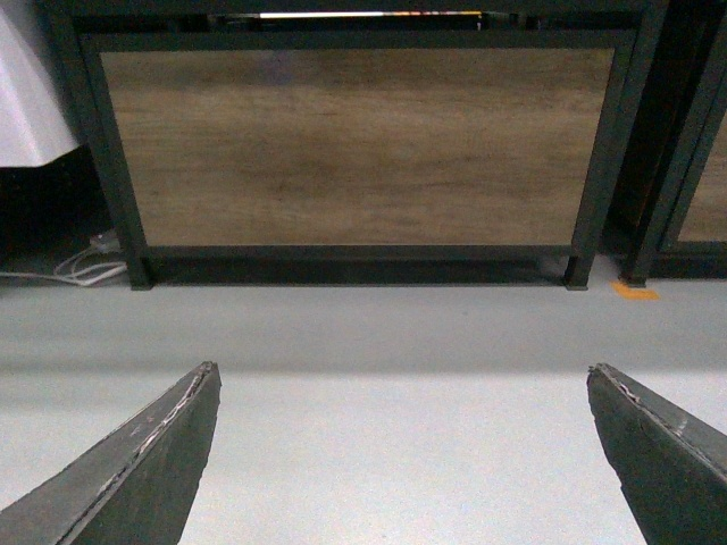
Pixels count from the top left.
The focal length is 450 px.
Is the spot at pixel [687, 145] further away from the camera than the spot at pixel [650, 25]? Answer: yes
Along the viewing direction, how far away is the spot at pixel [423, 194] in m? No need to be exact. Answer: 0.95 metres from the camera.
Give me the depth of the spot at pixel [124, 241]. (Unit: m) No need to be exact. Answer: The camera is 1.03 metres from the spot at pixel [124, 241].
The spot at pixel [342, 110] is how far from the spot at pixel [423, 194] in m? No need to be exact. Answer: About 0.24 metres apart.
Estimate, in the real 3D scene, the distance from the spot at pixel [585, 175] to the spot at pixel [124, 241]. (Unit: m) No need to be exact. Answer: I get 1.02 metres.
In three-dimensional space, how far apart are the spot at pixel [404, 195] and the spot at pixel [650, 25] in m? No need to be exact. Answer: 0.52 metres
